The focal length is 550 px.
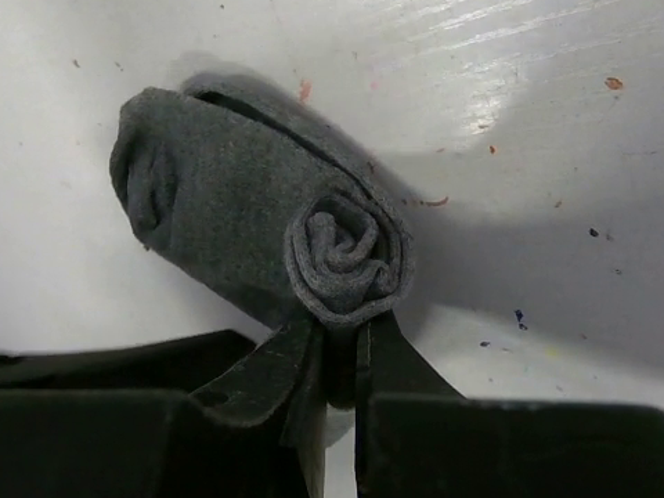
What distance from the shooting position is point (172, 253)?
0.568 ft

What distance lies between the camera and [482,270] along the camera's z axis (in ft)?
0.437

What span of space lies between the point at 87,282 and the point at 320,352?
0.821 ft

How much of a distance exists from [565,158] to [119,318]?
0.887ft

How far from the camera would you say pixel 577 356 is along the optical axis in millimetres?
129

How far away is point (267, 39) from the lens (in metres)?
0.135

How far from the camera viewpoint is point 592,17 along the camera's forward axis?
88 millimetres

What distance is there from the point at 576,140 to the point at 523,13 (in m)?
0.026

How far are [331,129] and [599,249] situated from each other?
70mm

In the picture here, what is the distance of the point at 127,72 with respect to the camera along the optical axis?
0.585 feet

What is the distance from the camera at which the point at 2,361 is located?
192 mm

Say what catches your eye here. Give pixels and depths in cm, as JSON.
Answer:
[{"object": "dark grey sock", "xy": [212, 199], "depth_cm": 15.6}, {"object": "roll", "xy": [346, 255], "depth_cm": 13.0}]

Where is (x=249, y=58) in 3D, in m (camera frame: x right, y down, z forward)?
(-0.021, -0.050, 0.142)

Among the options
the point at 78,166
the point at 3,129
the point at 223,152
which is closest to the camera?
the point at 223,152

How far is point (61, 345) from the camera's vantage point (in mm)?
420

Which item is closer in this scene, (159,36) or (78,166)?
(159,36)

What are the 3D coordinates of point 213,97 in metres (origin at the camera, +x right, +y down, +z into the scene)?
(-0.032, -0.042, 0.150)

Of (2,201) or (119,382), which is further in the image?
(2,201)
